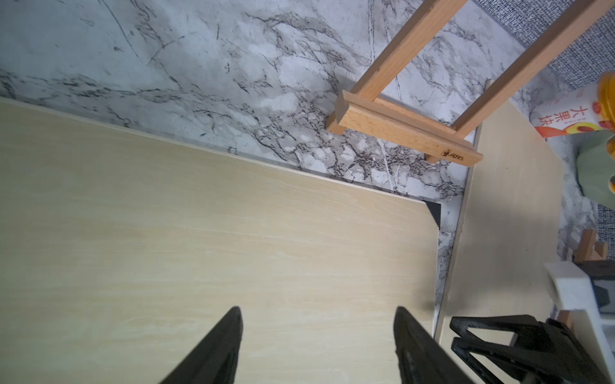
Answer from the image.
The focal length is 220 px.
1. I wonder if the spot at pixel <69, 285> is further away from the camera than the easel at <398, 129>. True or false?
False
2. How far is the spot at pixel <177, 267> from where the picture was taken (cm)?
The depth is 17.0 centimeters.
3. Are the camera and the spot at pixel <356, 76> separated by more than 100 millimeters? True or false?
True
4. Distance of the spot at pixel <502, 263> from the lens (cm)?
I'd say 35.5 centimeters.
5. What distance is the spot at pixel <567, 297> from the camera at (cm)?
17.6 centimeters or so.
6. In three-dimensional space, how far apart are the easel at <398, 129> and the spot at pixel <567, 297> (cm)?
Roughly 18.9 centimeters.
